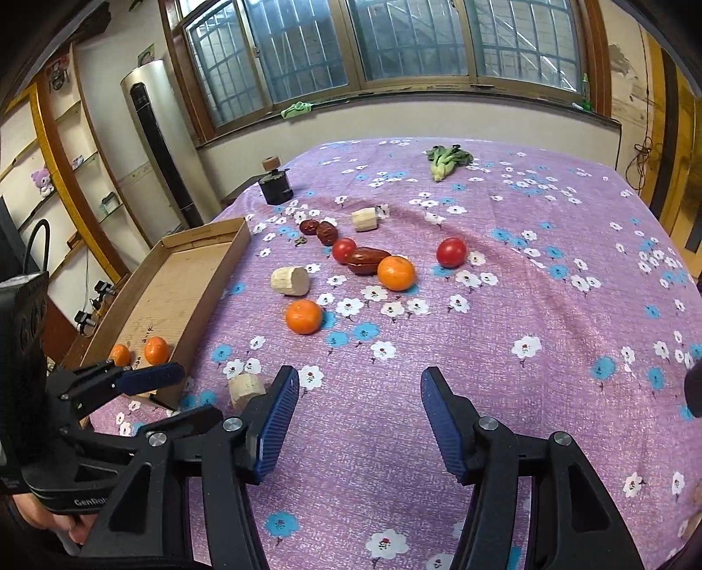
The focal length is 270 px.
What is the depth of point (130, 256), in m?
1.56
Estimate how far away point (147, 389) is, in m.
0.15
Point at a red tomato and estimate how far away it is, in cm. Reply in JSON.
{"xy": [452, 252], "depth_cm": 25.8}
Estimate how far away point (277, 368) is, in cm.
23.1
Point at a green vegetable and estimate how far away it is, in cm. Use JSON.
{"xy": [444, 159], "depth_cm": 43.8}
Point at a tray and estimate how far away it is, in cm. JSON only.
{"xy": [171, 295], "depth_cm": 33.5}
